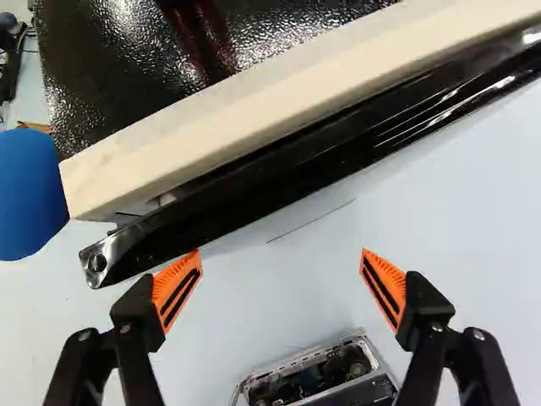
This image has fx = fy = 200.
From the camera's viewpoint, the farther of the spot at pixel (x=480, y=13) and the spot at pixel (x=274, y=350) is the spot at pixel (x=274, y=350).
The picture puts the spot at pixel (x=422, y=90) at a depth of 16 cm.
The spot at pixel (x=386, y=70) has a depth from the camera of 14 cm.
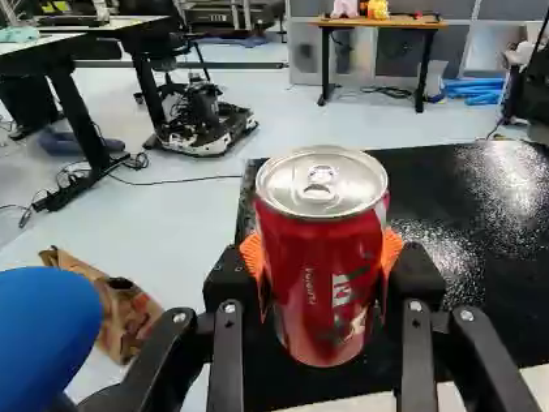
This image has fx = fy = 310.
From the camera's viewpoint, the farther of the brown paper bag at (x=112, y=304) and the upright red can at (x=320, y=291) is the brown paper bag.
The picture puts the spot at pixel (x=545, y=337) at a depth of 23 cm.
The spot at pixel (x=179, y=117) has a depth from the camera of 224 cm.
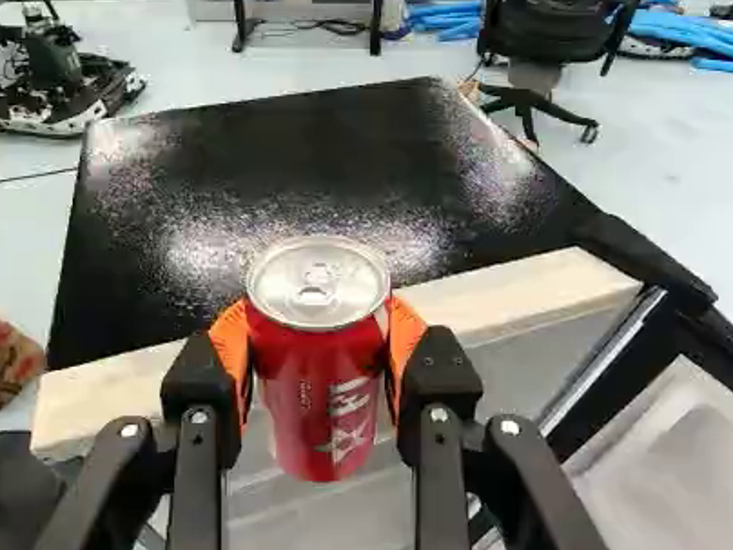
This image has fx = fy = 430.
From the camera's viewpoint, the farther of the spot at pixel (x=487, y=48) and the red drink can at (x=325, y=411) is the spot at pixel (x=487, y=48).
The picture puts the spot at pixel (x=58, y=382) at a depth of 26 cm.
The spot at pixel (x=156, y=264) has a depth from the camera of 34 cm.
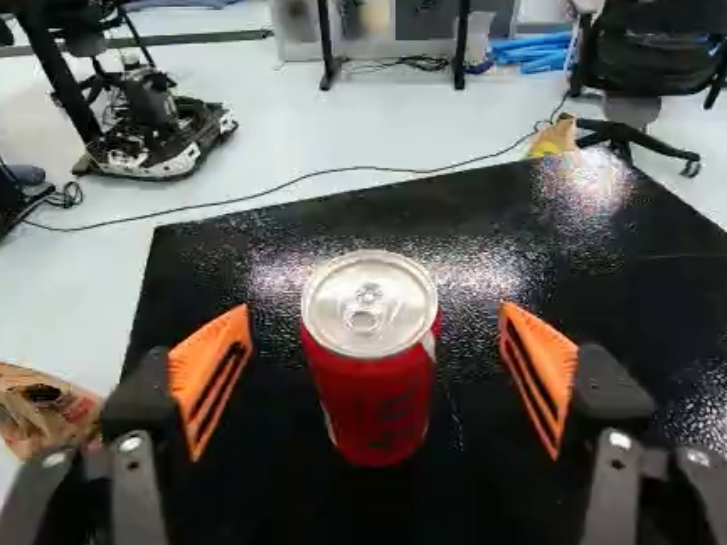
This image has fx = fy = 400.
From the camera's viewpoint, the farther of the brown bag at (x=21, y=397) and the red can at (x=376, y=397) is the brown bag.
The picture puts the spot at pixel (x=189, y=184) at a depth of 185 cm.
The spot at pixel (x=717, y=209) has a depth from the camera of 153 cm.
